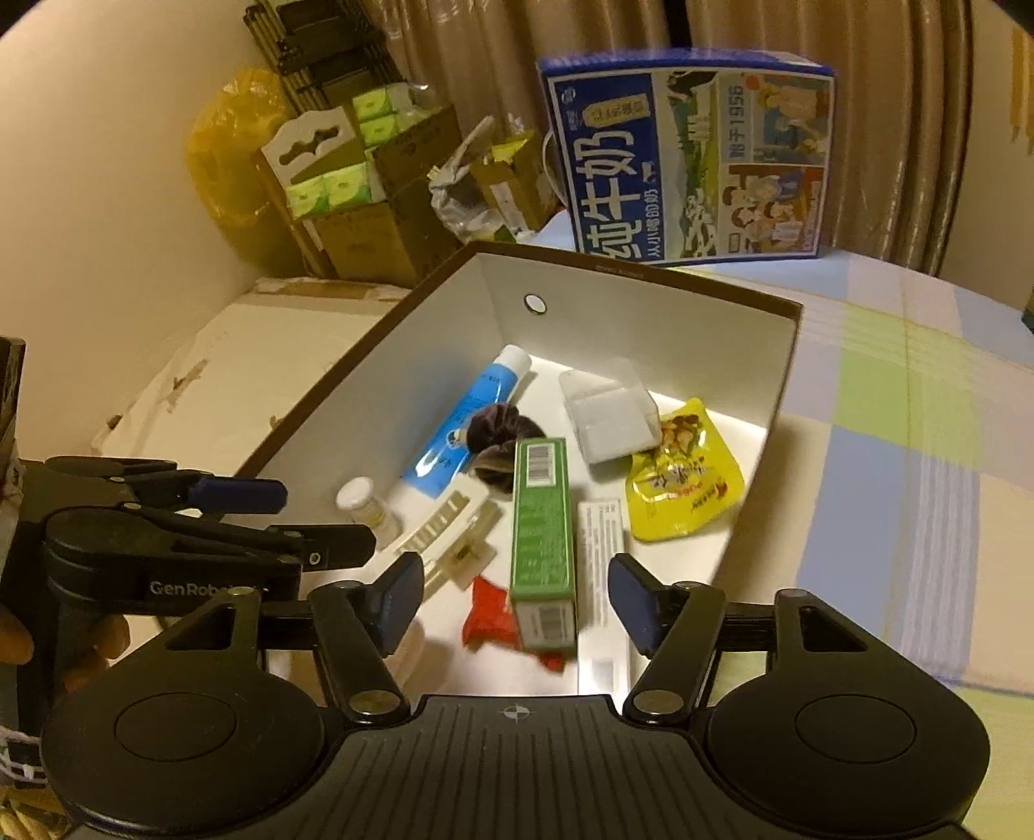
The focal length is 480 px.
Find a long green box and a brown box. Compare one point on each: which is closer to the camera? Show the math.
Long green box: at (543, 599), depth ≈ 20.8 cm
Brown box: at (511, 182), depth ≈ 90.9 cm
Compare the depths: 20.8 < 90.9
Closer to the camera: long green box
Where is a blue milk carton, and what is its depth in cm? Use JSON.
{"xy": [695, 156], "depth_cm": 36.2}
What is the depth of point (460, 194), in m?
0.983
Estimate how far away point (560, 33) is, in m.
1.034
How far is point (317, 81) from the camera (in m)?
1.165
